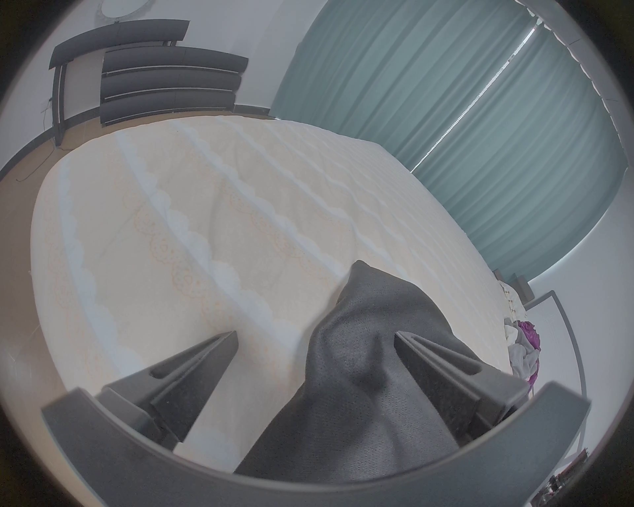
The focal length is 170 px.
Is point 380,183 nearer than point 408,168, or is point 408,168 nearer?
point 380,183

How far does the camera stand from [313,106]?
1.36 metres

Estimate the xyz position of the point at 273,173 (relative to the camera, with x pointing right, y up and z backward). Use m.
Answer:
(-0.051, 0.096, -0.189)

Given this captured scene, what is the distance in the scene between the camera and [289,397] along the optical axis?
81 mm

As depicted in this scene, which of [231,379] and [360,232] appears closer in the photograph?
[231,379]

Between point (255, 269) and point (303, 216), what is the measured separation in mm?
81

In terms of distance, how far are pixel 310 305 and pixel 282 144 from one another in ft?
0.86

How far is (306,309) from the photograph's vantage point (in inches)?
4.60

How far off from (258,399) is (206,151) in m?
0.23

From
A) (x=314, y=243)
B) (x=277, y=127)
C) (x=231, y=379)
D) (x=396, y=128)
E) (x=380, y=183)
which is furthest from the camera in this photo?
(x=396, y=128)

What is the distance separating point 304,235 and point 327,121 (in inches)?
69.36

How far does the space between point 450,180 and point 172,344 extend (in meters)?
1.71

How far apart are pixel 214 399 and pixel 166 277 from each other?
0.07 m

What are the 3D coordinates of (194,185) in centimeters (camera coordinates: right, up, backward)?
(-10.6, 5.9, -12.2)

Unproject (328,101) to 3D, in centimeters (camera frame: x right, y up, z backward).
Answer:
(10.6, 144.6, -127.4)

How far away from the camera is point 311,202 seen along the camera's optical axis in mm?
191

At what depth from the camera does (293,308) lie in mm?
112

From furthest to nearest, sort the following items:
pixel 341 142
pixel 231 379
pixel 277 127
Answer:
pixel 341 142 > pixel 277 127 > pixel 231 379

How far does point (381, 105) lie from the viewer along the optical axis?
3.589 ft

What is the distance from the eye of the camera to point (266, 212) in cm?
14.8

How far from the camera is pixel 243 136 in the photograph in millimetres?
208

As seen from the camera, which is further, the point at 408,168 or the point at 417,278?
the point at 408,168

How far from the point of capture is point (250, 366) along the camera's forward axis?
0.08 meters
